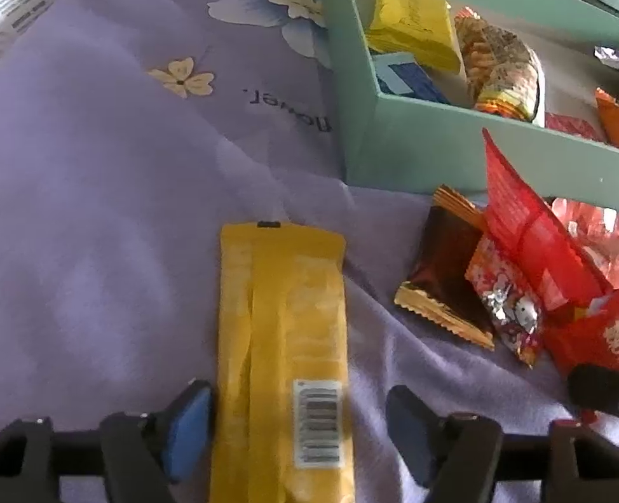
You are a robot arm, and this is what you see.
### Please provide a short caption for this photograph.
A robotic gripper is positioned over a purple cloth on which wrapped snacks lie beside a green box.

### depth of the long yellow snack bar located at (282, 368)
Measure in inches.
6.3 in

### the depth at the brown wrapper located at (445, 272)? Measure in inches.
8.0 in

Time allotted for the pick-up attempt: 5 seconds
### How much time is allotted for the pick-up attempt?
The time allotted for the pick-up attempt is 5 seconds.

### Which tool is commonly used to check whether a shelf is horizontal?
A spirit level is commonly used to check whether a shelf is horizontal.

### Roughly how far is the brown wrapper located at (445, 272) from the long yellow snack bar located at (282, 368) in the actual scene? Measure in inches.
3.5 in

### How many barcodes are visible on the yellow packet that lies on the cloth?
There is one barcode visible on the packet.

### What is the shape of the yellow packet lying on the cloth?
A long, narrow rectangle

